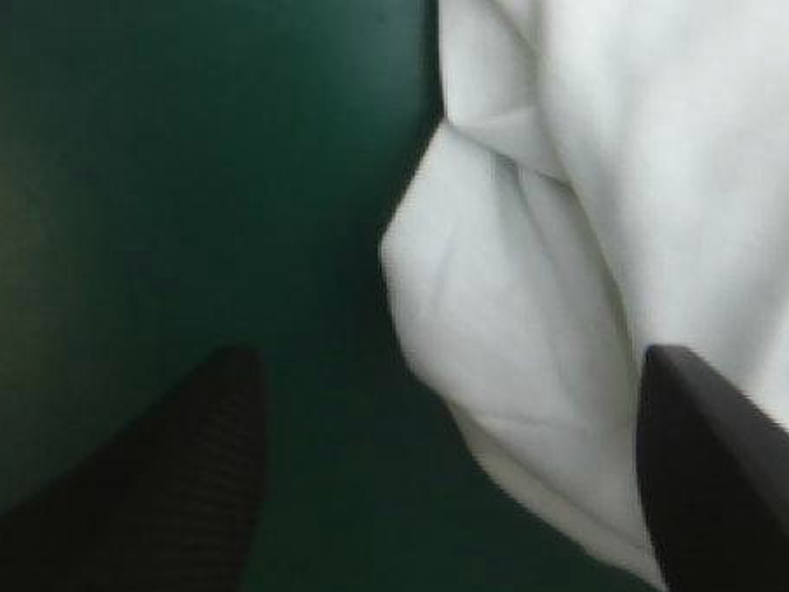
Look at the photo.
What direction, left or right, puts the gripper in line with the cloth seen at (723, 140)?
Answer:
For the cloth seen at (723, 140), it's right.
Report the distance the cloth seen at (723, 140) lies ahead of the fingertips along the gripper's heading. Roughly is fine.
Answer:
1in more.
